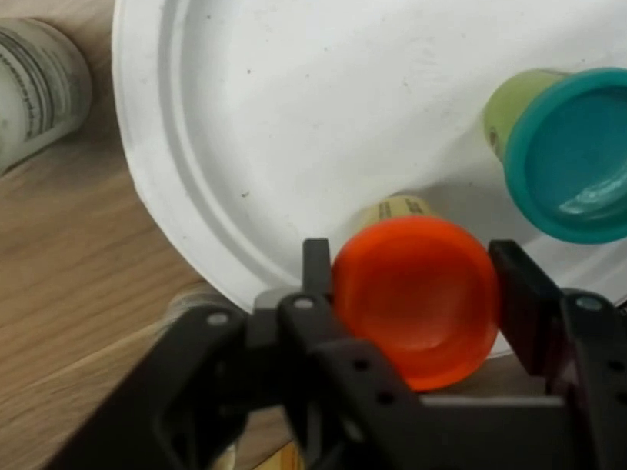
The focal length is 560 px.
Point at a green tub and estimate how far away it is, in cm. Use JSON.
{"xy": [598, 155], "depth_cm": 16.0}
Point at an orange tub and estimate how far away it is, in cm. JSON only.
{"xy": [418, 301], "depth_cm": 16.0}
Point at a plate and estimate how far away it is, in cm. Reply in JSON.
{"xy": [306, 78], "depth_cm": 20.6}
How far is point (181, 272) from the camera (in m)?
0.24
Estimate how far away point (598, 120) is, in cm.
15.6
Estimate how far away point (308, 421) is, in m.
0.11
